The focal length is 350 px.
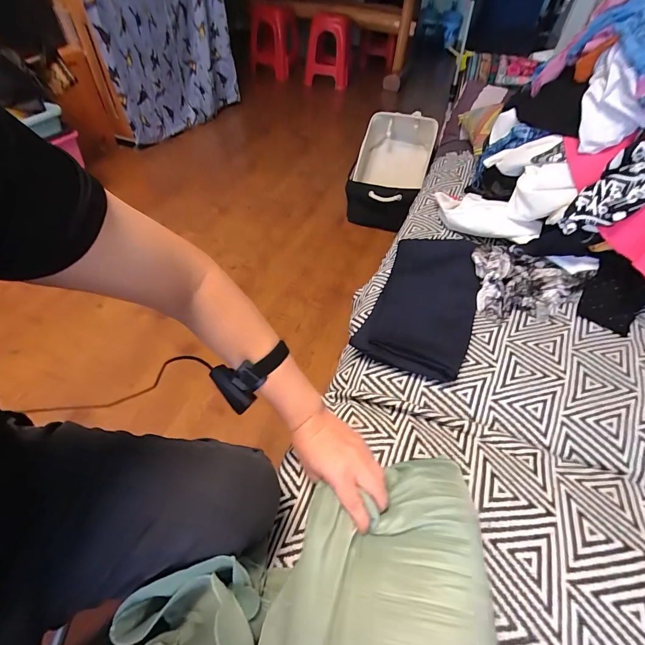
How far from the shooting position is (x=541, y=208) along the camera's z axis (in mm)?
755

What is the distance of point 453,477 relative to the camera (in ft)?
1.491

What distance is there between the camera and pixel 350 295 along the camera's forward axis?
1.326m

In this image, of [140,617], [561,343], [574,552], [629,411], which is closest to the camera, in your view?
[140,617]

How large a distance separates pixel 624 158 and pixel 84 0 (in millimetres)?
2420

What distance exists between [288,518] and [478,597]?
0.242 m

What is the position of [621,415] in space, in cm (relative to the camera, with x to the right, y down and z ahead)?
(48.0, 15.0, 55.4)

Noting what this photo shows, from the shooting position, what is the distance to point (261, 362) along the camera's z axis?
427 millimetres

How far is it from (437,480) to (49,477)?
0.449 metres

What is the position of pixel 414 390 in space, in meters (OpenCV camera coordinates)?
(0.164, 0.123, 0.619)

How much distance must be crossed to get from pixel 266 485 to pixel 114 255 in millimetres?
292

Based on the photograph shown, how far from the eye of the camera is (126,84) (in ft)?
6.711

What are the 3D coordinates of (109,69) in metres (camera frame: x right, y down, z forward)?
(-1.212, -1.440, 1.962)

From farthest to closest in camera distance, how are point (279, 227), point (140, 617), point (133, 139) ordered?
point (133, 139) → point (279, 227) → point (140, 617)

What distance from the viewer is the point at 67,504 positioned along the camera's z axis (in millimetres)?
367

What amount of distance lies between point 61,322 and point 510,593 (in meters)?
1.333

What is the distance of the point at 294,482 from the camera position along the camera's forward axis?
520 mm

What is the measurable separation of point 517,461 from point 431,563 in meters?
0.236

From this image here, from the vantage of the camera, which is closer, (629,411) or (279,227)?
(629,411)

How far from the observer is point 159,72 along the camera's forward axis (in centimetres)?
218.6

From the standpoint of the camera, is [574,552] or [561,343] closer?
[574,552]

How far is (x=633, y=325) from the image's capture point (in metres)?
0.672

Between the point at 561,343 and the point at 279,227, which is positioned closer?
the point at 561,343
